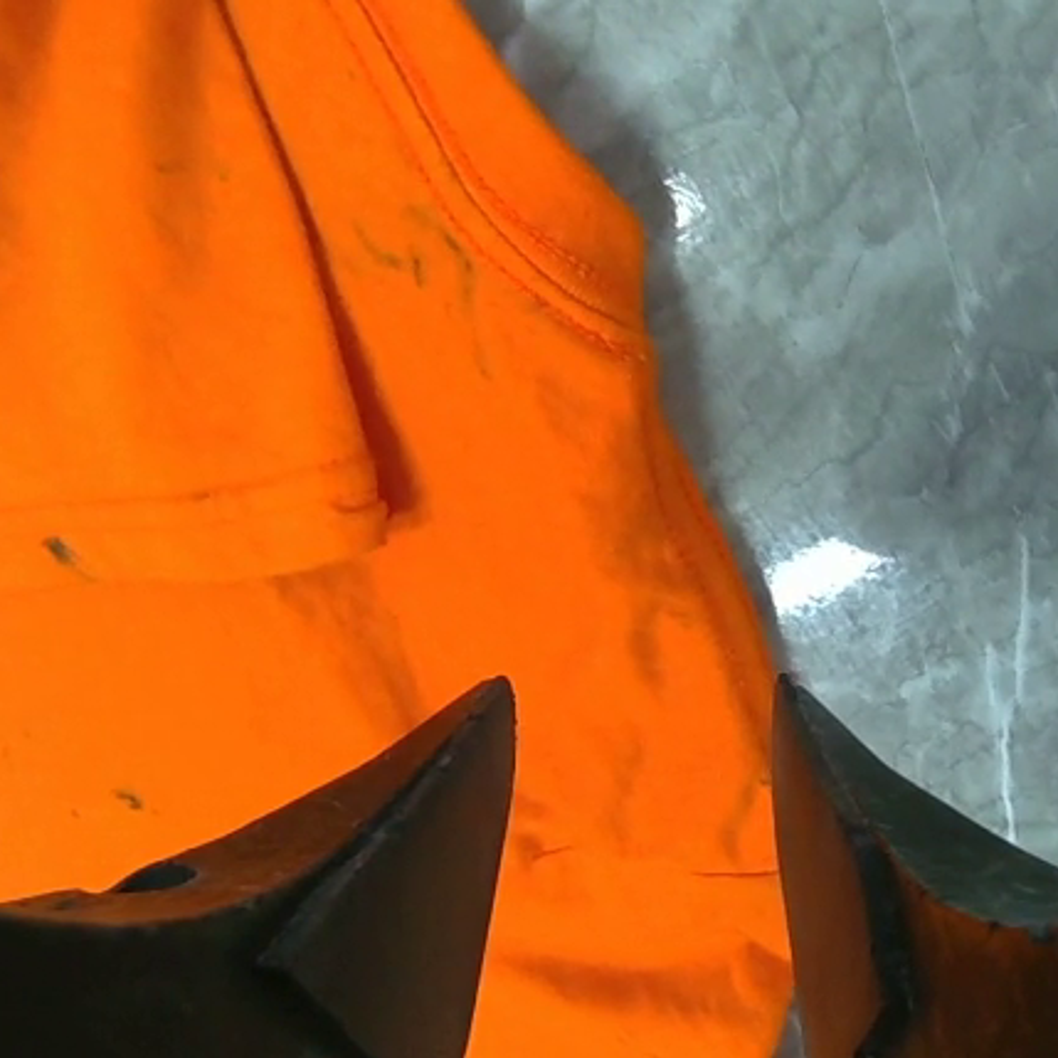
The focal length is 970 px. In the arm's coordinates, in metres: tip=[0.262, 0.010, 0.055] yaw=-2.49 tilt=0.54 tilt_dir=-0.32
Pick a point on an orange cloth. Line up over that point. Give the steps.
Orange cloth: pixel (267, 442)
Spot straight below the gripper: (708, 610)
Error right in the image: about -0.092 m
Error up in the image: about 0.024 m
Image right, in the arm's axes = (cos(yaw), sin(yaw)) = (cos(-2.49), sin(-2.49)) = (-0.795, -0.606)
Image up, in the arm's axes = (-sin(yaw), cos(yaw)) = (0.606, -0.795)
Move = error right * image right + error up * image up = -0.092 * (-0.795, -0.606) + 0.024 * (0.606, -0.795) = (0.088, 0.037) m
New position = tip + move = (0.262, 0.010) + (0.088, 0.037) = (0.350, 0.047) m
Distance to move = sqrt(0.088^2 + 0.037^2) = 0.095 m
Lined up before moving (within 0.02 m)? 0.095 >= 0.02, so no
